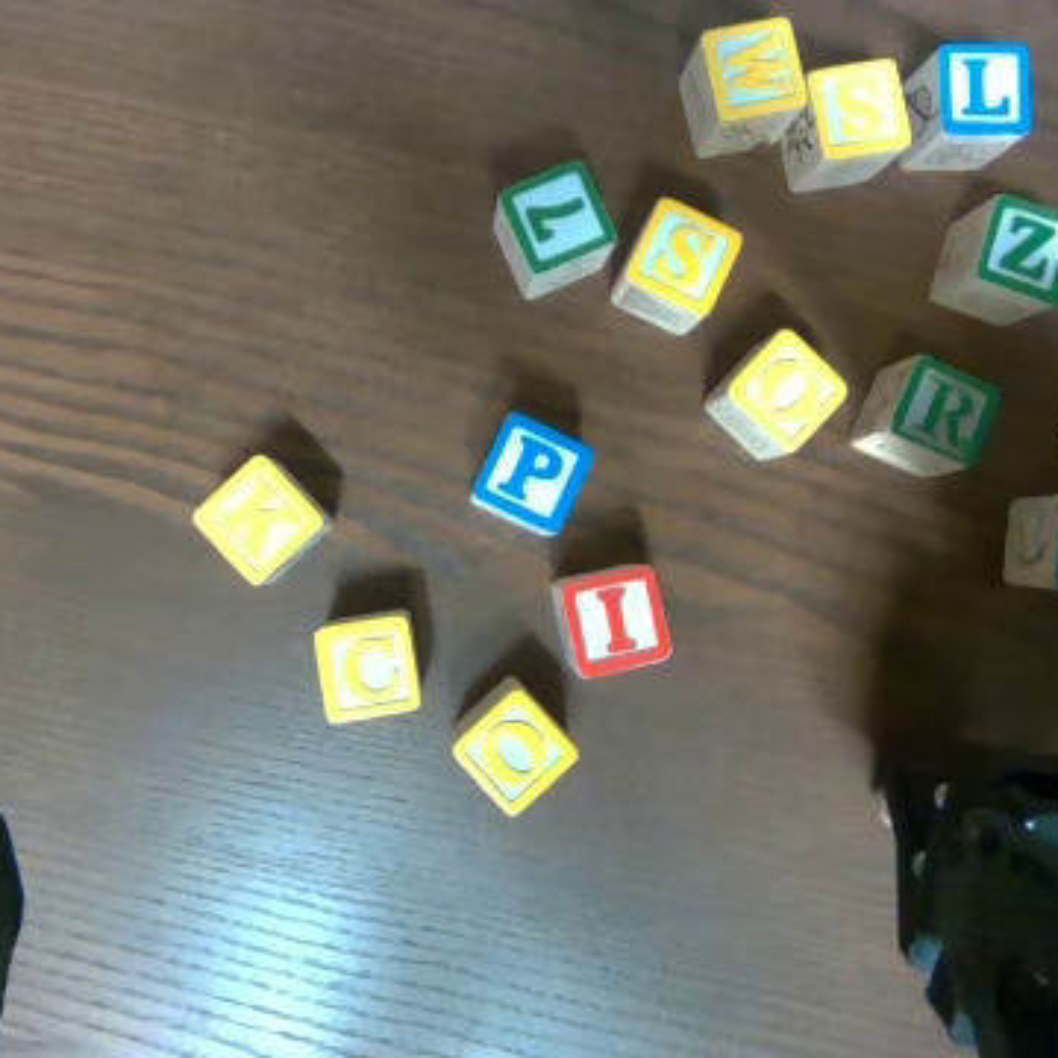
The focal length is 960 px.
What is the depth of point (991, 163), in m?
0.34
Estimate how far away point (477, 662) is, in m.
0.33
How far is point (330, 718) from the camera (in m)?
0.33
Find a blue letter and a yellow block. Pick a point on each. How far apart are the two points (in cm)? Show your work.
Blue letter: at (539, 459), depth ≈ 29.9 cm
Yellow block: at (362, 648), depth ≈ 29.6 cm
Difference in the image plane ≈ 8.0 cm
Depth difference = 29.9 - 29.6 = 0.3 cm
Straight-line distance = √(difference in the image plane² + depth difference²) = √(8.0² + 0.3²) = 8.0 cm
